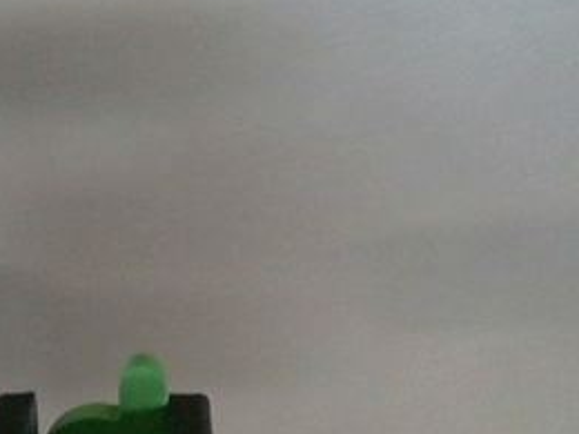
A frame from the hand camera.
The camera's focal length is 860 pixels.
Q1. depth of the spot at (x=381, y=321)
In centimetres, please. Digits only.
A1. 25.8

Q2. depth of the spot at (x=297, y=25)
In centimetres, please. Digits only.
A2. 23.5

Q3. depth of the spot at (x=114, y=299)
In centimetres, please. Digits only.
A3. 25.3

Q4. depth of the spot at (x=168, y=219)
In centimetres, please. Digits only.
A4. 24.7

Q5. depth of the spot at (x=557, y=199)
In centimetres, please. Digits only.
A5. 25.1

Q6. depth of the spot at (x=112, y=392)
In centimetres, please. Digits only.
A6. 26.0

